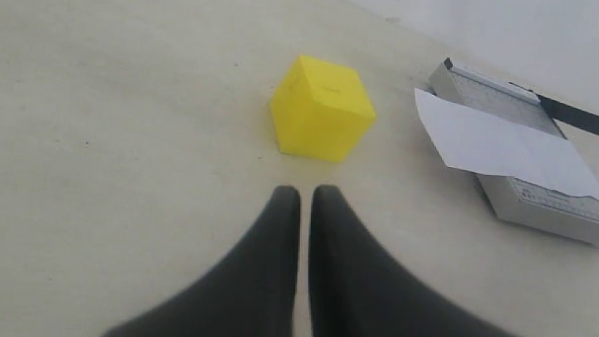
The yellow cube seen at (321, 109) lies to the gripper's right.
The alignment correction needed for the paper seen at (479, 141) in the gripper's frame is 0.187 meters right and 0.138 meters down.
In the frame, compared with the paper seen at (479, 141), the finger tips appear lower.
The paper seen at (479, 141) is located 0.425 meters from the end effector's fingertips.
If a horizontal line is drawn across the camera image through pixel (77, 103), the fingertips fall below it.
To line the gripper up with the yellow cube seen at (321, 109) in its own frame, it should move 0.014 meters right and 0.057 meters down.
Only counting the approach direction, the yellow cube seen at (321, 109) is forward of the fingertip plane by 0.239 meters.
